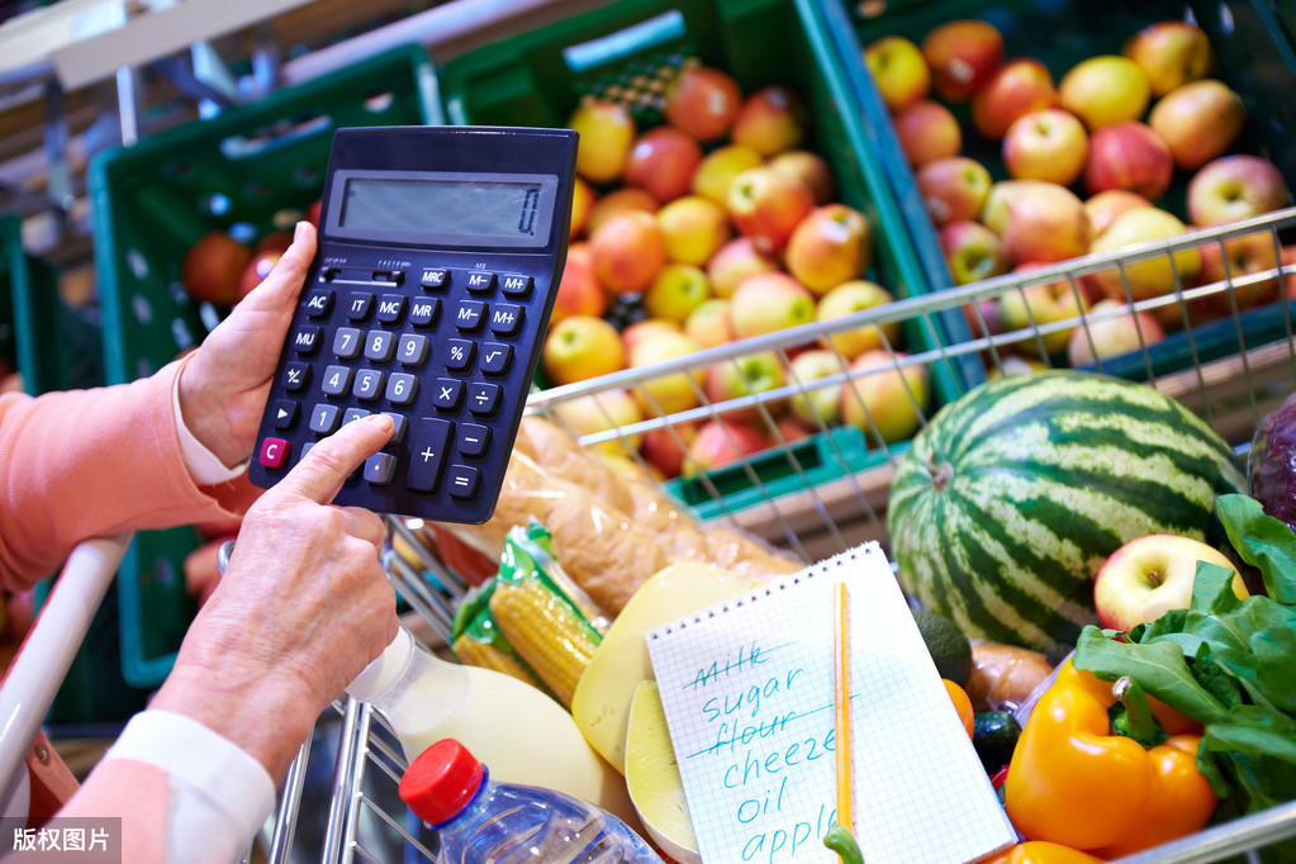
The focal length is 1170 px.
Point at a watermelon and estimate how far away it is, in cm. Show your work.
Position in the image: (1045, 498)
Edges: (900, 565), (1205, 425)
Apparent size = sqrt((1205 - 900)^2 + (565 - 425)^2) = 336 px
Physical size: about 21.6 cm
Depth = focal length * physical size / apparent size = 1170 * 21.6 / 336 = 75.2 cm
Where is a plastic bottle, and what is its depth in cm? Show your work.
Position in the image: (489, 722)
Edges: (368, 668), (628, 792)
Apparent size = sqrt((628 - 368)^2 + (792 - 668)^2) = 288 px
Physical size: about 16.4 cm
Depth = focal length * physical size / apparent size = 1170 * 16.4 / 288 = 66.6 cm
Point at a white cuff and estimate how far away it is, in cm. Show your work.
Position in the image: (200, 770)
Edges: (127, 724), (266, 817)
Apparent size = sqrt((266 - 127)^2 + (817 - 724)^2) = 167 px
Physical size: about 7.2 cm
Depth = focal length * physical size / apparent size = 1170 * 7.2 / 167 = 50.4 cm
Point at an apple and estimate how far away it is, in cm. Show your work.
Position in the image: (1153, 579)
Edges: (1093, 599), (1223, 555)
Apparent size = sqrt((1223 - 1093)^2 + (599 - 555)^2) = 137 px
Physical size: about 7.6 cm
Depth = focal length * physical size / apparent size = 1170 * 7.6 / 137 = 64.9 cm
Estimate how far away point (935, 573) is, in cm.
78.9
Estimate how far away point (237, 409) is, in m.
0.730
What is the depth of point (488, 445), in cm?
64.5
